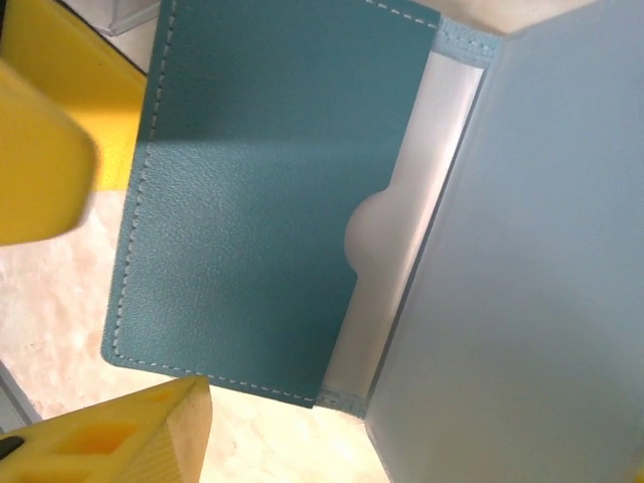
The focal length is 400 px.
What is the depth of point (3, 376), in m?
0.25
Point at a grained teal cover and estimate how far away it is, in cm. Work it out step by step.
Location: (280, 100)
Edge pixels: (136, 155), (358, 204)
Span in the image = √((358 − 136)² + (204 − 155)²) = 227 px
Physical span ≈ 5.3 cm
Depth = focal length × physical span / span in the image = 400 × 5.3 / 227 = 9.3 cm
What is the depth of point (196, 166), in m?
0.09
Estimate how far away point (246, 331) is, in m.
0.10
